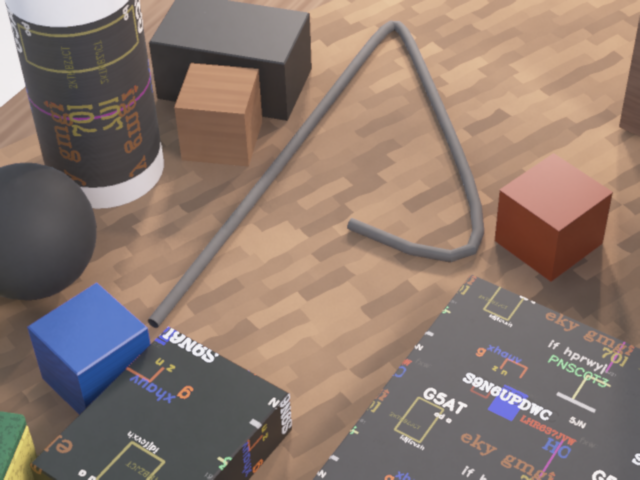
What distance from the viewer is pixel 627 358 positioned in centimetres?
57.5

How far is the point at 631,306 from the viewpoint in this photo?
0.624m

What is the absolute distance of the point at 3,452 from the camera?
525mm

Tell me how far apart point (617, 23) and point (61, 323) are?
0.399 meters

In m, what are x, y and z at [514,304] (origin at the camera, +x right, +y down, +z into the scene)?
(0.091, 0.030, 0.599)

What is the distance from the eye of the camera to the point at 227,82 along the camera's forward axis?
692 mm

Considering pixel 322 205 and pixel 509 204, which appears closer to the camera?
pixel 509 204

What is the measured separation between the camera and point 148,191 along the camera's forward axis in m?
0.689

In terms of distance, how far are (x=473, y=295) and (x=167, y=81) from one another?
233 mm

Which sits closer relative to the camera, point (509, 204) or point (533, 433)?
point (533, 433)

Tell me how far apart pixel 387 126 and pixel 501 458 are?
241 millimetres

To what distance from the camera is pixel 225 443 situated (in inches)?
21.24

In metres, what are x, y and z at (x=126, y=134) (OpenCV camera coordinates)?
(-0.098, -0.054, 0.653)

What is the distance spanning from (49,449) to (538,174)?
0.271m

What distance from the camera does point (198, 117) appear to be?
681 millimetres

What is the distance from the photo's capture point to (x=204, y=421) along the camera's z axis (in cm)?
54.8

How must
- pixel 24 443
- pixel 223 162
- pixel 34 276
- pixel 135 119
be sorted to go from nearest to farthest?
pixel 24 443, pixel 34 276, pixel 135 119, pixel 223 162
